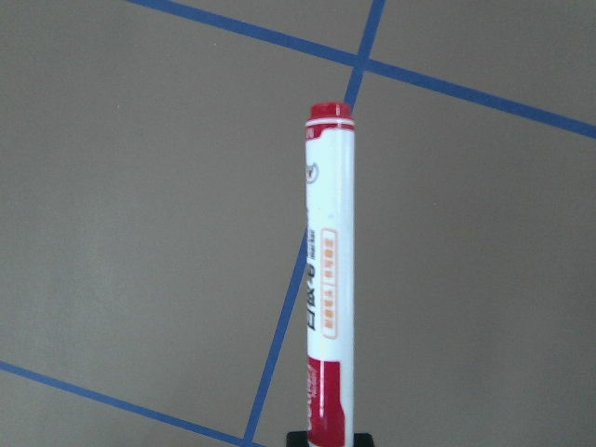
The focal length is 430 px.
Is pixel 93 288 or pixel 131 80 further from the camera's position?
pixel 93 288

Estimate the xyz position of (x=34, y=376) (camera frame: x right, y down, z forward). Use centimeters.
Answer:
(-28.4, 16.4, 46.5)

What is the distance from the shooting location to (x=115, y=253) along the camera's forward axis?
1.392 feet

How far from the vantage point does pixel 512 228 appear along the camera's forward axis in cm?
38.3

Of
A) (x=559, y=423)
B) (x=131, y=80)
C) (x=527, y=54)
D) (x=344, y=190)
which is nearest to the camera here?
(x=344, y=190)

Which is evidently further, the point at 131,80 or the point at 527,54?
the point at 131,80

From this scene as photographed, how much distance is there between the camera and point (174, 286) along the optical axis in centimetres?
42.6

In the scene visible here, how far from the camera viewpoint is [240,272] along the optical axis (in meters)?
0.42

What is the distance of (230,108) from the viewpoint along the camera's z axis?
0.38 metres

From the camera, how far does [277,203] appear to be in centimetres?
39.8

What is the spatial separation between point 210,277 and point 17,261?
0.20 metres

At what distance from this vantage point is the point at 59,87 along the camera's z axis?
393 millimetres

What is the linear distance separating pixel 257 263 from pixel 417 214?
155mm

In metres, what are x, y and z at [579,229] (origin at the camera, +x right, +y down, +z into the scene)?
(0.247, 0.004, 0.378)

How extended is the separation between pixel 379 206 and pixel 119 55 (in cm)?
26.7

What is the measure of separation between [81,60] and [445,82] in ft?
1.05

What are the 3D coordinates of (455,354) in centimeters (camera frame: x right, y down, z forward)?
(15.1, 12.4, 41.4)

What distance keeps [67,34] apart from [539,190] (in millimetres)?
436

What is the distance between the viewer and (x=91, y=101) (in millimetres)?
393

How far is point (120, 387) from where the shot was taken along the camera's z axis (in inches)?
18.02

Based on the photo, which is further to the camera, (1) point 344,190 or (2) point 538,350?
(2) point 538,350

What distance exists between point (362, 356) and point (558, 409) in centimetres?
19.5

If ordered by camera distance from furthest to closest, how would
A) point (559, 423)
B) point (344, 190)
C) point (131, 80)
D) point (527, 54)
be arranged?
point (559, 423), point (131, 80), point (527, 54), point (344, 190)
